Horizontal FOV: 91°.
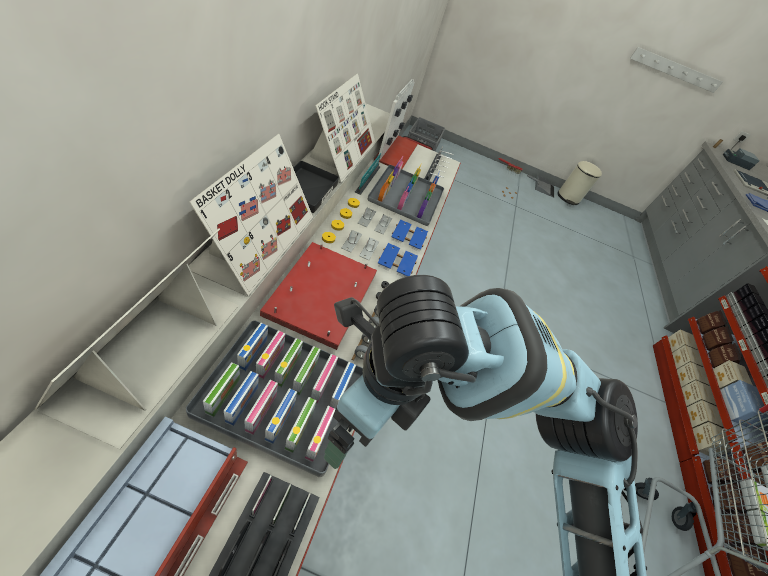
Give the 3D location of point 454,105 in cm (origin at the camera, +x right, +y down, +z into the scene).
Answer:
(72.4, -187.4, 389.9)

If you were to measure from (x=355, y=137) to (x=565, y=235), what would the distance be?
2.605 meters

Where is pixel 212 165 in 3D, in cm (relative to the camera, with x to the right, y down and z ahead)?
(-46.7, -33.4, 103.5)

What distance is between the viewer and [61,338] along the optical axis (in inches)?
30.93

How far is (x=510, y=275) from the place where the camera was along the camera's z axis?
2931mm

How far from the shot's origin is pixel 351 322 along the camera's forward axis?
40.5cm

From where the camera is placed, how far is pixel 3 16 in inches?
18.89

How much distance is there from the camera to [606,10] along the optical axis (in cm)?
306.3

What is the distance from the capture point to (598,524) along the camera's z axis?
449mm

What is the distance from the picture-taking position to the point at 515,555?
167.7cm

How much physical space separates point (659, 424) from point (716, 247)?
1456 mm

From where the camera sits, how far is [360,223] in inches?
61.87

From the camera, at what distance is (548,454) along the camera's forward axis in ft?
6.677

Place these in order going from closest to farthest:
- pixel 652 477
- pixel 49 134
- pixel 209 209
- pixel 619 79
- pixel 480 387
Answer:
pixel 480 387 < pixel 49 134 < pixel 209 209 < pixel 652 477 < pixel 619 79

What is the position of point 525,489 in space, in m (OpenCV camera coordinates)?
(0.700, 0.997, 1.880)

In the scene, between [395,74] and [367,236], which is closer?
[367,236]

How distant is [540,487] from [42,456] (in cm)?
198.0

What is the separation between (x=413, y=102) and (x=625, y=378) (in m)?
3.115

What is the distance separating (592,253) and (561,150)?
117.1 cm

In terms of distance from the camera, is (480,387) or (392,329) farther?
(480,387)

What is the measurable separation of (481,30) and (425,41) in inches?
25.87

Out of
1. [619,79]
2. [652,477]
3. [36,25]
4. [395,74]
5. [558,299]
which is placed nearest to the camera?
[36,25]

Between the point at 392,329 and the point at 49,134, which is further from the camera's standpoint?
the point at 49,134
